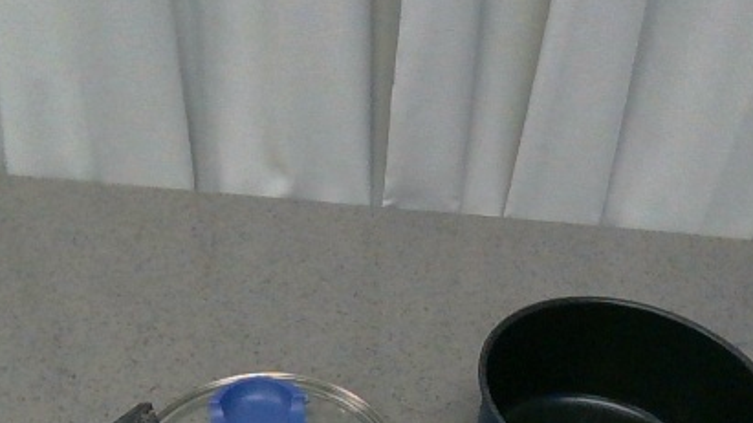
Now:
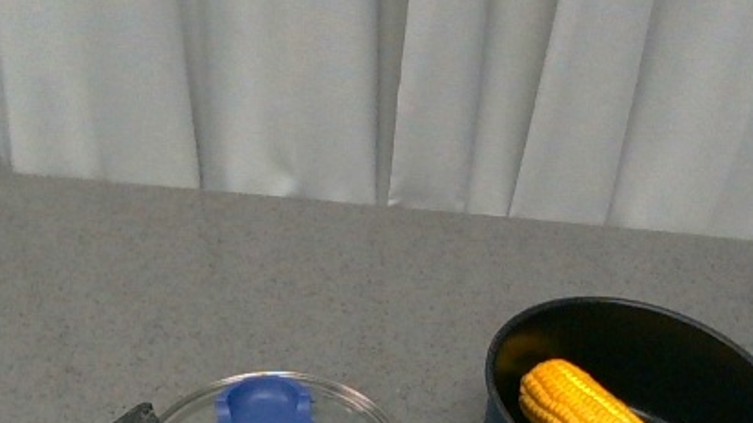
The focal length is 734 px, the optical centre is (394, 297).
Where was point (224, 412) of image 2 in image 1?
[218, 414]
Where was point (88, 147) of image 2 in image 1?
[82, 148]
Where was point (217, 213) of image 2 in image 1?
[211, 214]
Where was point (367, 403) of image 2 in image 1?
[361, 404]
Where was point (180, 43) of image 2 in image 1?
[174, 44]
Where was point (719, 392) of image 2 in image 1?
[712, 392]
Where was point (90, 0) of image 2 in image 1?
[83, 2]
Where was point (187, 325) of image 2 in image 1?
[181, 326]
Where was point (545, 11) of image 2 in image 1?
[538, 11]
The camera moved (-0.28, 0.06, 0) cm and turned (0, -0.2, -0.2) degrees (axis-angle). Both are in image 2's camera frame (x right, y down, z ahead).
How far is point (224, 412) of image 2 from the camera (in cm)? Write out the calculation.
Same point in image 1: (218, 414)
Lens distortion: small
With the camera's turn undone = (218, 414) rotated by (0, 0.2, 0.2) degrees = (220, 413)
Parallax in x = 220 - 224 = -4 px, too small to triangulate
Estimated depth ≈ 41.5 cm
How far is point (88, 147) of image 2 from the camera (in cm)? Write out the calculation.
Same point in image 1: (82, 148)
Lens distortion: small
With the camera's turn undone = (82, 148) rotated by (0, 0.2, 0.2) degrees = (86, 147)
Parallax in x = 86 - 88 = -2 px, too small to triangulate
Estimated depth ≈ 73.8 cm
